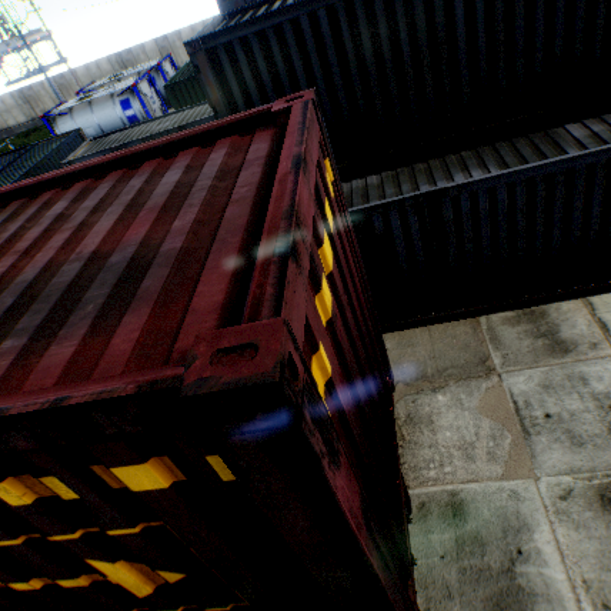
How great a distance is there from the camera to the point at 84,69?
43185mm

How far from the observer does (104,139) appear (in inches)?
748

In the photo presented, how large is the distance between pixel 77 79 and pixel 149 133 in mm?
34290

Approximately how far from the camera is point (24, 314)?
209cm

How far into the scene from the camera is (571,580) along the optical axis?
18.3 feet

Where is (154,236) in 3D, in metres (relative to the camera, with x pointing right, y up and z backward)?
(-0.78, 0.36, -2.37)

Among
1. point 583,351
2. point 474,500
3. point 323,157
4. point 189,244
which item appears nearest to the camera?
point 189,244

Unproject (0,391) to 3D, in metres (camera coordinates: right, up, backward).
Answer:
(-1.14, -0.32, -1.71)

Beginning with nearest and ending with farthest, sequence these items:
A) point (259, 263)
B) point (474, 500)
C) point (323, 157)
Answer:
point (259, 263) → point (323, 157) → point (474, 500)

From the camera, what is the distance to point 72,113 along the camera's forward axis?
1159 inches

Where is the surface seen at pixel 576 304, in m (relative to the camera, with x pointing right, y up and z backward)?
(5.21, 0.01, -8.78)

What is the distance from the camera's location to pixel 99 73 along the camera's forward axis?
43.3 metres

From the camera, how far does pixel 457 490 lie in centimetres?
680

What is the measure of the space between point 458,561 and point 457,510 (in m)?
0.70

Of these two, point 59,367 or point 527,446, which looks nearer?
point 59,367

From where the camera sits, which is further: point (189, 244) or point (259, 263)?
point (189, 244)

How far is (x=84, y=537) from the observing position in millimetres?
1972

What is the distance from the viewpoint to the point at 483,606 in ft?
18.5

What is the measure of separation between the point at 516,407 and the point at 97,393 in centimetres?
757

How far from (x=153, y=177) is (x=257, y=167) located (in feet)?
3.02

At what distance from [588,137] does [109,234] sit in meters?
8.13

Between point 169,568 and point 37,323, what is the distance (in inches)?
50.3
